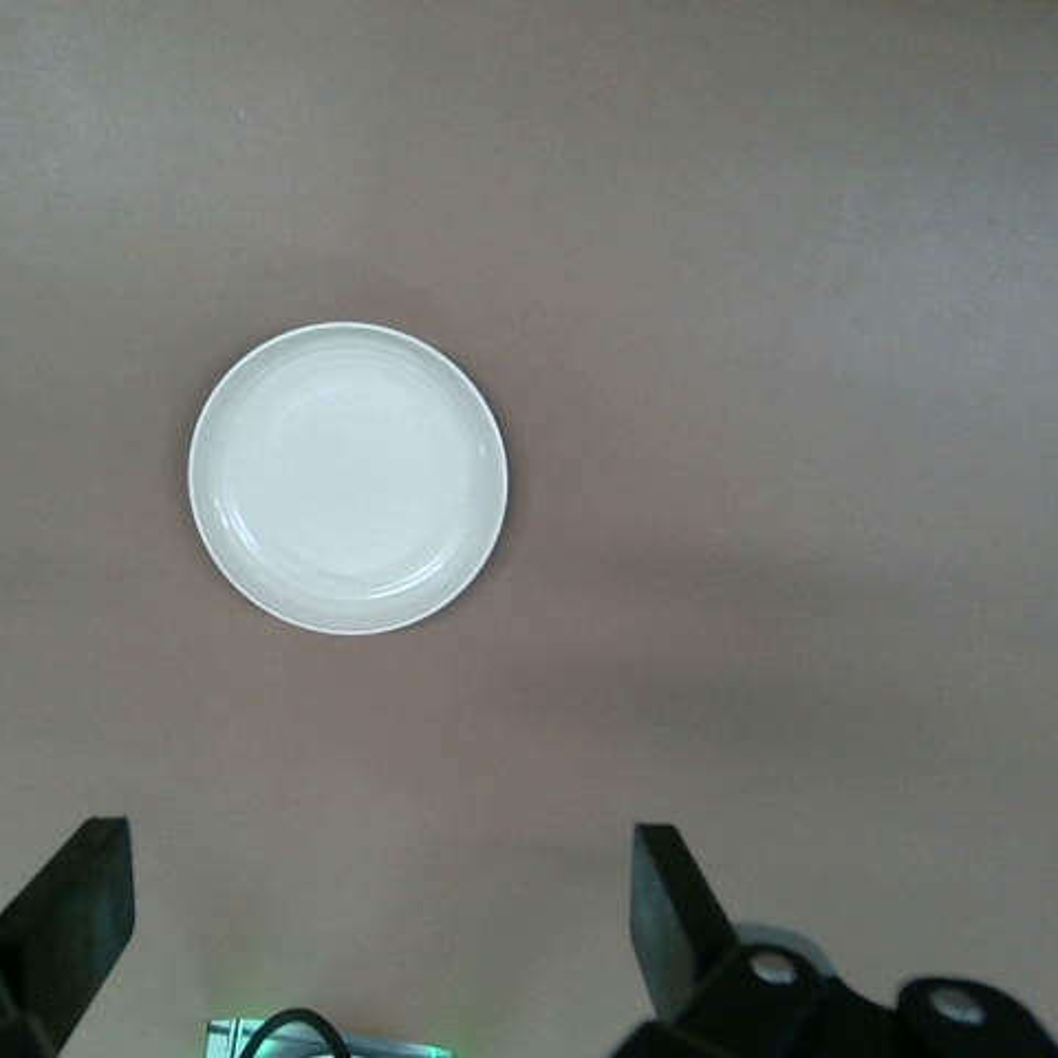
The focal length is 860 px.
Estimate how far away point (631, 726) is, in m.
0.60
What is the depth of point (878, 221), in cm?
51.8
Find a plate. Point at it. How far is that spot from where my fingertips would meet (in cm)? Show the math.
Where the fingertips would meet: at (390, 843), depth ≈ 16.4 cm
Plate: at (344, 472), depth ≈ 55.1 cm
Ahead = object depth - fingertip depth = 55.1 - 16.4 = 38.7 cm
Right of the fingertips ≈ -5.5 cm
Down from the fingertips ≈ -9.8 cm
Straight-line distance = √(ahead² + right² + down²) = √(38.7² + (-5.5)² + (-9.8)²) = 40.3 cm
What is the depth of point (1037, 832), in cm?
62.5
